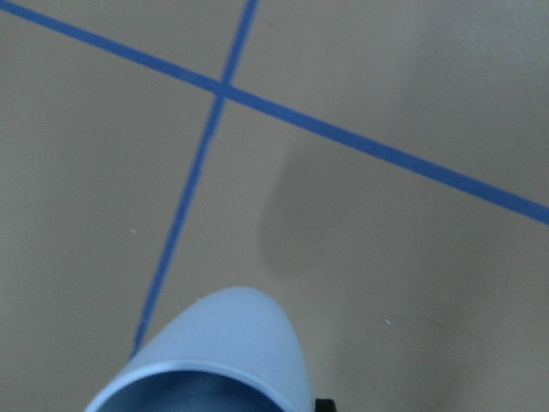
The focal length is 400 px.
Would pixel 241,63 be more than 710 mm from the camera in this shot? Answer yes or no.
no
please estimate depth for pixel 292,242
Its depth is about 31.5 cm.
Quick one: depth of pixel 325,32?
Maybe 30.3 cm.
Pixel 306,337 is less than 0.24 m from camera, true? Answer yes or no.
no
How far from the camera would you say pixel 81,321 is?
Somewhere near 38.5 cm.
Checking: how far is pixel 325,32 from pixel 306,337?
Roughly 23.8 cm.
